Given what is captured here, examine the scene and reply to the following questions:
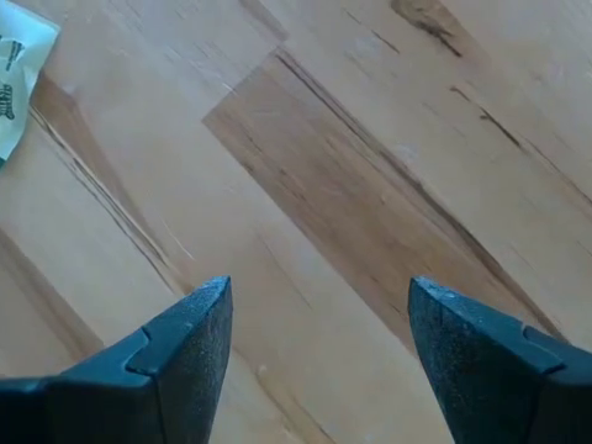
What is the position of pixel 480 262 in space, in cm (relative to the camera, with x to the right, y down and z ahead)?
(6.4, 1.4, 14.0)

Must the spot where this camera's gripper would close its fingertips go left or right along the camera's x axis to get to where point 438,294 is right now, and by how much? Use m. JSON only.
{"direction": "right", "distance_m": 0.025}

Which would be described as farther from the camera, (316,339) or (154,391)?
(316,339)

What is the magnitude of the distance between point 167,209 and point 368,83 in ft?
0.28

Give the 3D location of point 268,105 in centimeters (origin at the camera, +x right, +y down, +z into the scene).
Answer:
(-1.0, -4.2, 14.3)

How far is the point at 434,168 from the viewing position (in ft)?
0.46

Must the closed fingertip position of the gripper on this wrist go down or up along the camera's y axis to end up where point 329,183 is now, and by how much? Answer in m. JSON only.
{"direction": "up", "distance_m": 0.033}

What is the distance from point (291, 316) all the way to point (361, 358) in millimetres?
30

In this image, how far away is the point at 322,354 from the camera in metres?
0.15

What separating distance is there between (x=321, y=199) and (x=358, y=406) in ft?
0.26

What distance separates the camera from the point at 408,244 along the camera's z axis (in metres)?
0.14

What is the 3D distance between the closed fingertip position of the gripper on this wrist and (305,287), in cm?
3.8

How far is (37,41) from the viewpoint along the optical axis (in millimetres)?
145

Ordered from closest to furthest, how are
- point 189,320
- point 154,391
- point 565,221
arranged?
point 154,391 < point 189,320 < point 565,221

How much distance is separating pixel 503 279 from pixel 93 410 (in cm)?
13.6

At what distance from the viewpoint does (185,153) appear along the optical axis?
147 mm

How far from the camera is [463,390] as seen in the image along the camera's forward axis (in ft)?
0.26

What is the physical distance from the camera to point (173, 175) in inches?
5.81

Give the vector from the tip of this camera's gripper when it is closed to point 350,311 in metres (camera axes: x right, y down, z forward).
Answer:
(0.012, 0.013, 0.037)

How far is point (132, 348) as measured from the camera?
6.6 cm

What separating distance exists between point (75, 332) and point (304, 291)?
9.3 cm

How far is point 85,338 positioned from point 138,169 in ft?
0.23

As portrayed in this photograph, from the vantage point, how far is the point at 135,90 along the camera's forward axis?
0.15m

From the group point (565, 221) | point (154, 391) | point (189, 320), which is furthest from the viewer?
point (565, 221)

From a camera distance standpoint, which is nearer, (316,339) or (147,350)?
(147,350)

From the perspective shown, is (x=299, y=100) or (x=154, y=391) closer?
(x=154, y=391)

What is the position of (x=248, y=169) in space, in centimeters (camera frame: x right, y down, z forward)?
(-1.7, -1.9, 14.5)
